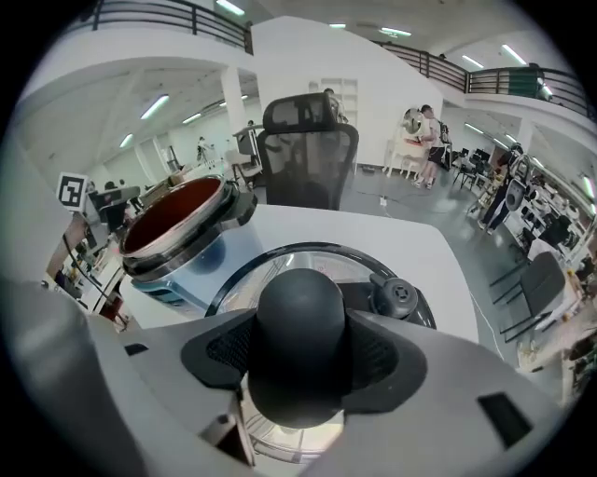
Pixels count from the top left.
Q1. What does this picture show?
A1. A fisheye view over a white table holding a pot with a reddish-brown inside and a round clear lid with a black rim, in a large workshop-like room with an office chair and people in the background.

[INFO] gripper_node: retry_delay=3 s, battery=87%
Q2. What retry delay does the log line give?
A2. 3 s

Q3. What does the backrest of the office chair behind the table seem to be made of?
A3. It seems to be made of black mesh.

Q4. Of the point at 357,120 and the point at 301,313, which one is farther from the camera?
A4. the point at 357,120

